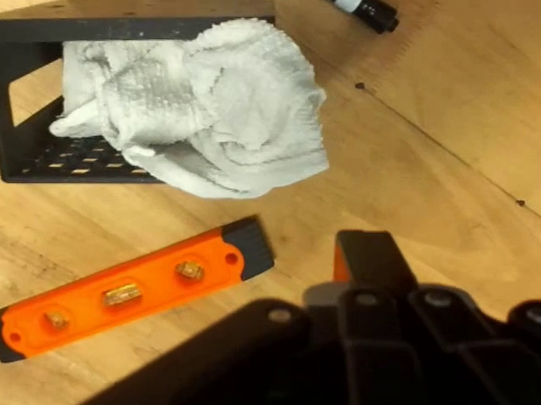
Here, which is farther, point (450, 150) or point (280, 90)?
point (450, 150)

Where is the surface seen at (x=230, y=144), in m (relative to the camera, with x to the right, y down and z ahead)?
(-0.019, -0.027, 0.287)

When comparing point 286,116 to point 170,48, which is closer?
point 286,116

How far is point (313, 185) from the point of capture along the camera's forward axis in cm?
44.3

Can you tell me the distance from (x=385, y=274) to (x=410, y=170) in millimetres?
307

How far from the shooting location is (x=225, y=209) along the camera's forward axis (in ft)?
1.47

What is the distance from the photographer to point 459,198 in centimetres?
44.7

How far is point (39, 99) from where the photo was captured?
1.377 feet

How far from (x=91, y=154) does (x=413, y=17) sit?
220 mm

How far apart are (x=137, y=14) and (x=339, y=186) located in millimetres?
203

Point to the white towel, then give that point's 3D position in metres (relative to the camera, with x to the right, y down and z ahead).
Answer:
(250, 104), at (-0.008, -0.042, 0.262)

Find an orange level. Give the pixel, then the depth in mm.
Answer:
(123,293), 462 mm

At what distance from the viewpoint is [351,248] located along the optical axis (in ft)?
0.52

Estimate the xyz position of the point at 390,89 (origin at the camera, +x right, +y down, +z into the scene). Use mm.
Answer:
(80, -75, 418)

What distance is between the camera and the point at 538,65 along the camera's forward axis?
1.350 ft

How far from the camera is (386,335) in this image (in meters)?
0.11

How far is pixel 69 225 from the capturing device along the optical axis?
454mm

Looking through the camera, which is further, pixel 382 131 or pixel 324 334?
pixel 382 131

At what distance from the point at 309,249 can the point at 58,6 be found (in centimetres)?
23.8
